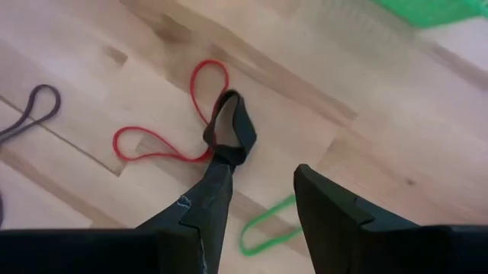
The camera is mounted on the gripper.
[request] What is the remaining forward travel for the fingers to reach the green basket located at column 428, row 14?
[reply] 9.4 cm.
[request] sideways + vertical offset from gripper axis to the green basket
[reply] Right: 11.8 cm / up: 7.4 cm.
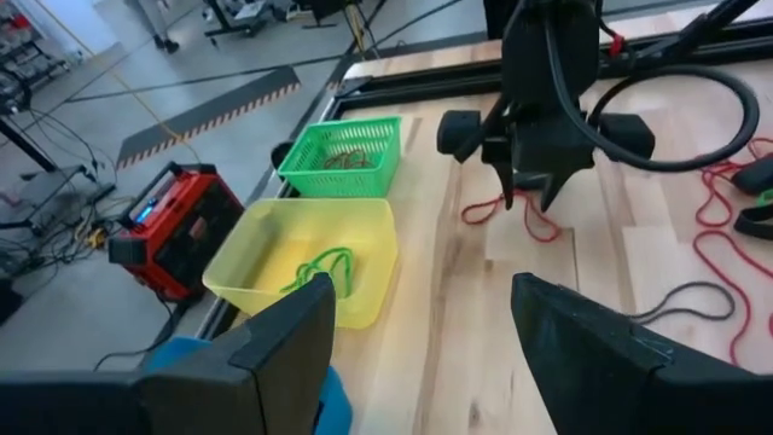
[request] What is the remaining forward travel for the fingers to reach the yellow basket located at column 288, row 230?
[reply] 36.7 cm.
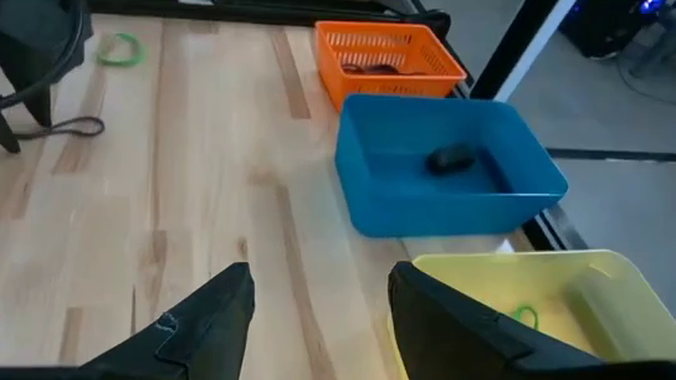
[request] What is the remaining forward travel for the fingers to reach the blue bin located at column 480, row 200?
[reply] 21.1 cm.
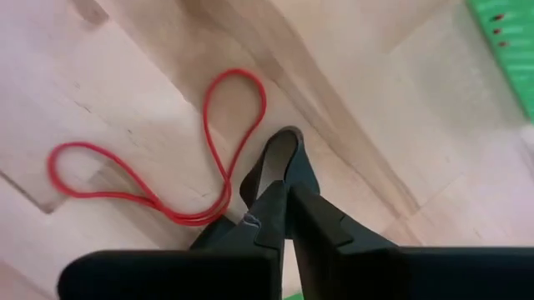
[request] What is the remaining forward travel for the fingers to reach the green basket located at column 505, row 16?
[reply] 3.8 cm.
